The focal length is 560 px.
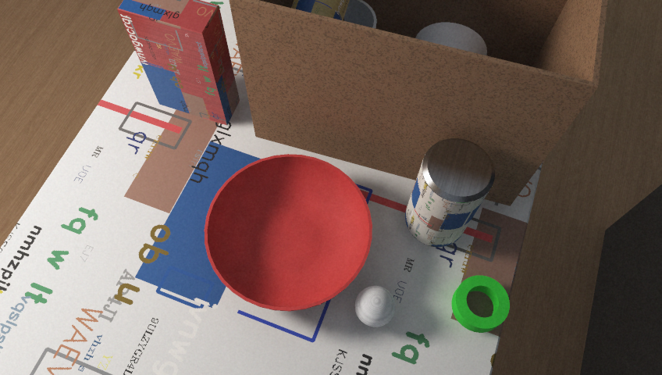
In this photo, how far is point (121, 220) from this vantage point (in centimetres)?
61.1

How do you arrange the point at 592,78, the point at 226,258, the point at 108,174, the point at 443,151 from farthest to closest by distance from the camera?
1. the point at 108,174
2. the point at 226,258
3. the point at 443,151
4. the point at 592,78

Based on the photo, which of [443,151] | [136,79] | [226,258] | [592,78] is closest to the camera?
[592,78]

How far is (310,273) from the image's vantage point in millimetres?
584

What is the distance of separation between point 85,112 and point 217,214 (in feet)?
3.238

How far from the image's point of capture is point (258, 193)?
611 mm

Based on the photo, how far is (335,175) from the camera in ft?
1.964

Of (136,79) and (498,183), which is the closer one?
(498,183)

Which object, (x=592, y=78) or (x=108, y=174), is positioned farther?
(x=108, y=174)

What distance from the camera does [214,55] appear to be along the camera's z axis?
1.856ft

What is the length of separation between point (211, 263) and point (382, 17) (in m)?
0.375

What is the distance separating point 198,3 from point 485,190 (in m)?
0.321

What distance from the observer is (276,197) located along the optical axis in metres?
0.617

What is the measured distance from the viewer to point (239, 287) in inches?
21.81

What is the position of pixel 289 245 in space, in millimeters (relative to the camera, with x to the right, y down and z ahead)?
(-44, 62, 597)

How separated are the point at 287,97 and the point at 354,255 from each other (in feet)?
0.571

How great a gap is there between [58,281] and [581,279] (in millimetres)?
1066

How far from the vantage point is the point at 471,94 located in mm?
480

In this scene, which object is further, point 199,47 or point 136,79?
point 136,79

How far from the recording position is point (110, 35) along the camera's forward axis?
4.968ft

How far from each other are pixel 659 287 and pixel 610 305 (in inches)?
7.27

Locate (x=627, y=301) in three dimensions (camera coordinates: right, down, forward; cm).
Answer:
(55.2, 21.2, 105.2)

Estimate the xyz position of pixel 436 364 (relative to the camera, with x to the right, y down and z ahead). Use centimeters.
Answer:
(10.3, 17.3, 55.1)
